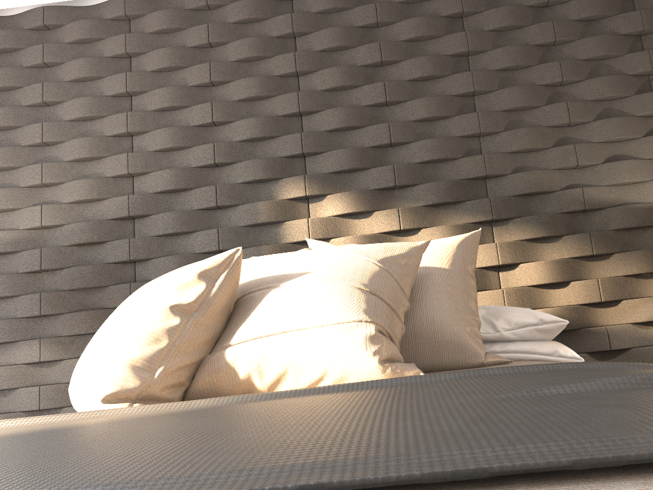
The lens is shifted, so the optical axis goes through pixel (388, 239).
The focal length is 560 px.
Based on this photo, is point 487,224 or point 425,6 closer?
point 487,224

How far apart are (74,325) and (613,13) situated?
9.14ft

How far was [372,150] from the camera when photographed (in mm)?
2527

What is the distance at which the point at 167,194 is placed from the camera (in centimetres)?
255

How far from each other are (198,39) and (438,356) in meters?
1.95

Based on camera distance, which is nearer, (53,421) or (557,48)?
(53,421)

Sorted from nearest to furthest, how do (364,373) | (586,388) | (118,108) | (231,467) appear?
(231,467), (586,388), (364,373), (118,108)

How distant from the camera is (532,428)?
527mm

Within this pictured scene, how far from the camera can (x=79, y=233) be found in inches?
98.3

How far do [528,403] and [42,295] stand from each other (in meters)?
2.46

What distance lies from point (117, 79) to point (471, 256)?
1.90 meters

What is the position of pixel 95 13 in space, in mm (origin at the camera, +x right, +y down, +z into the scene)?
(-1423, -1102, 2734)

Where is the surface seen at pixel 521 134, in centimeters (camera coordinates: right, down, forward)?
(59, -46, 248)

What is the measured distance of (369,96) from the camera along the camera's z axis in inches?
101

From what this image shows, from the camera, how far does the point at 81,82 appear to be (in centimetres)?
267

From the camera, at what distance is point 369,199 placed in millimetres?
2474

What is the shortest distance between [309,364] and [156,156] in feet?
5.52

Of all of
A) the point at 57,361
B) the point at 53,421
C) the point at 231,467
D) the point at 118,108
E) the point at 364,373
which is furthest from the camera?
the point at 118,108

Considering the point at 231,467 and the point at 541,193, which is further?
the point at 541,193

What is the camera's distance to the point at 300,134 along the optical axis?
2.53 meters

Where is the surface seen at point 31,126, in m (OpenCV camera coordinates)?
(-1.66, -0.53, 2.61)

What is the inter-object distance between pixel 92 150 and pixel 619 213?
7.77ft

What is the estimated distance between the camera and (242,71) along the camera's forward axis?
8.65 ft
